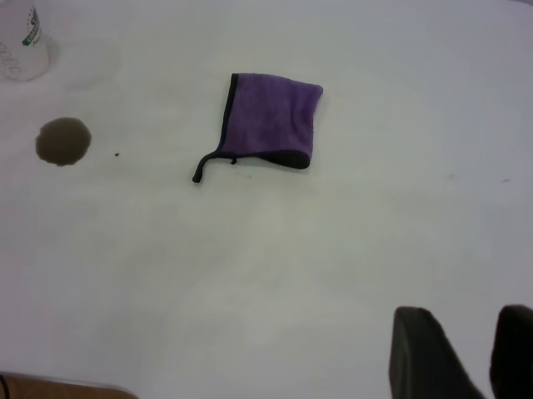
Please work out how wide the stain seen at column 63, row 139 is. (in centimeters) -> About 5.9 centimeters, judging by the image.
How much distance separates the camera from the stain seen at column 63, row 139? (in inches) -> 22.6 inches from the camera.
